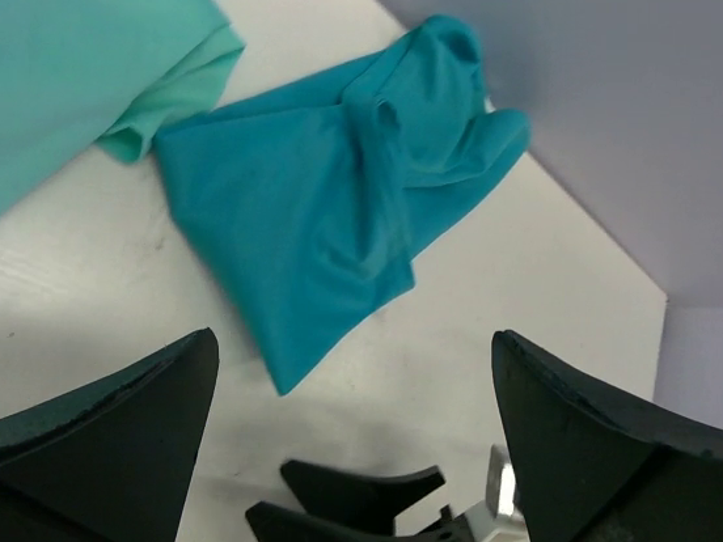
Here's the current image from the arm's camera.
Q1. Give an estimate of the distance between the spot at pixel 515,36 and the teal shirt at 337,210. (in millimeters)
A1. About 234 millimeters.

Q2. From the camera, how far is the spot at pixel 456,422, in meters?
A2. About 0.515 meters.

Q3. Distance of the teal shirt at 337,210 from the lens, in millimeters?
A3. About 395 millimeters.

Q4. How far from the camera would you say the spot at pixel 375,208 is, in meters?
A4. Roughly 0.392 meters.

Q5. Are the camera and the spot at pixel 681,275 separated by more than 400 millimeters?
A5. yes

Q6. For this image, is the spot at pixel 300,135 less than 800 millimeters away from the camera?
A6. yes

